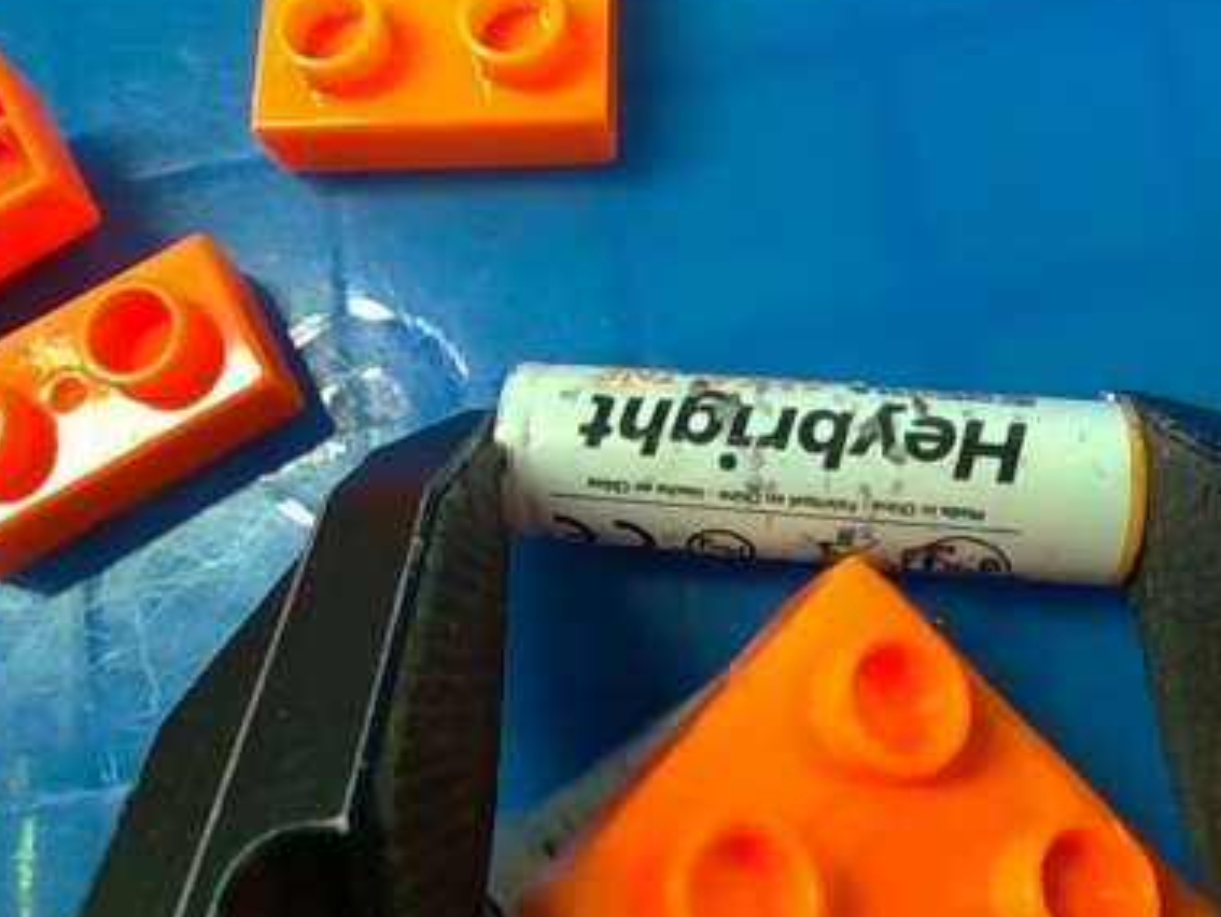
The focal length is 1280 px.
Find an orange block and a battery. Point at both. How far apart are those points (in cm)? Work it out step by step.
Orange block: at (883, 834), depth ≈ 8.4 cm
Battery: at (818, 482), depth ≈ 9.8 cm
Offset in the image plane ≈ 2.2 cm
Depth offset = 9.8 - 8.4 = 1.4 cm
Straight-line distance = √(offset in the image plane² + depth offset²) = √(2.2² + 1.4²) = 2.6 cm
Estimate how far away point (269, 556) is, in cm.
10.8
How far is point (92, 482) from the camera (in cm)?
10.4
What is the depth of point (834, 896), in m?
0.082
